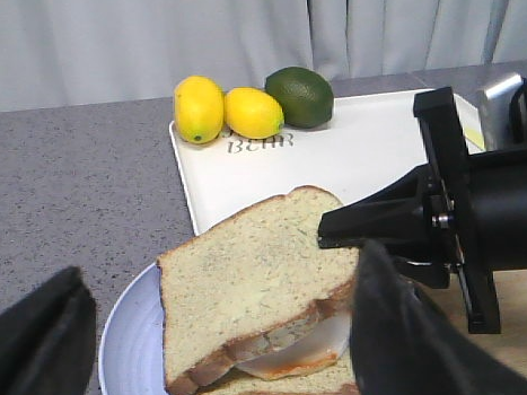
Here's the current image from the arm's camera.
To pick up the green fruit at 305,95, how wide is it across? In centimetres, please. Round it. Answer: roughly 6 centimetres
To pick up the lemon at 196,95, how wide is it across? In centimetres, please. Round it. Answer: roughly 6 centimetres
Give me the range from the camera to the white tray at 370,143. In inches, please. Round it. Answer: 25 inches.
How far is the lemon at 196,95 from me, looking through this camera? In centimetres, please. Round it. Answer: About 62 centimetres.
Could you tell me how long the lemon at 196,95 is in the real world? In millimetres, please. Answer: Somewhere around 78 millimetres.
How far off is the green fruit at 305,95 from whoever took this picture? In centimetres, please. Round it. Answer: Roughly 64 centimetres from the viewpoint.
